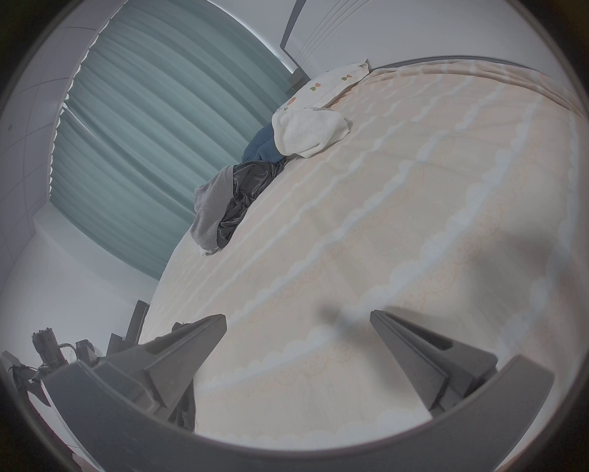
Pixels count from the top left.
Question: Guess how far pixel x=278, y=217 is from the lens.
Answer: Roughly 10.5 inches.

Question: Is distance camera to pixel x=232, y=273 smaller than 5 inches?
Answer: No.

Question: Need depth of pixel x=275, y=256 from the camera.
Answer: Roughly 8.4 inches.

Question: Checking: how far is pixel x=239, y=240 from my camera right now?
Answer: Roughly 12.9 inches.

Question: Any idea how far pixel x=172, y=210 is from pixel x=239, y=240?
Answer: Roughly 70.5 inches.

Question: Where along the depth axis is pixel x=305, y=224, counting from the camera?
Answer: Roughly 8.2 inches.

